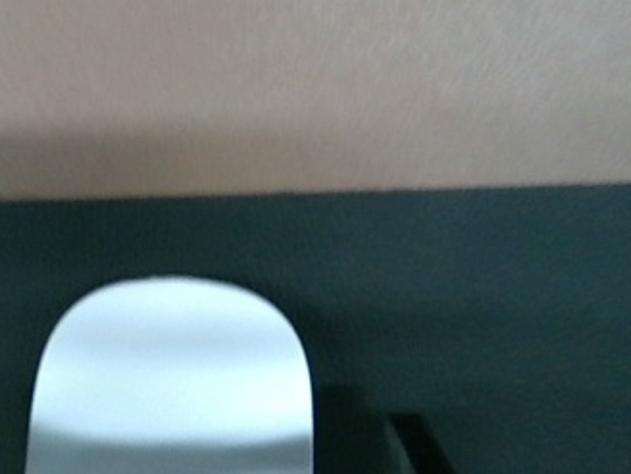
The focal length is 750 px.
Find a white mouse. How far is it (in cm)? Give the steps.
Pixel: (172, 421)
Endpoints: (26, 438), (313, 444)
Apparent span = sqrt((313 - 26)^2 + (444 - 438)^2) = 287 px
True span ≈ 5.9 cm
Distance from the camera = focal length * true span / apparent span = 750 * 5.9 / 287 = 15.4 cm
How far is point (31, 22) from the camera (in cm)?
16.0
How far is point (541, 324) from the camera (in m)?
0.163
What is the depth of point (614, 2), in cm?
15.6
